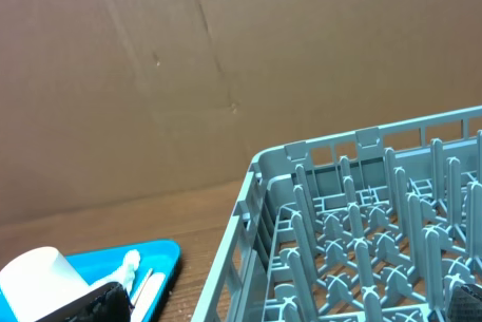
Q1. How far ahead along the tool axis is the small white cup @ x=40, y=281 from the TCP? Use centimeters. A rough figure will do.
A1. Something like 20 cm.

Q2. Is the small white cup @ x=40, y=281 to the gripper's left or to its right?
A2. Left, as far as I can tell.

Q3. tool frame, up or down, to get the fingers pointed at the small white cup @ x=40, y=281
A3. The gripper should go down.

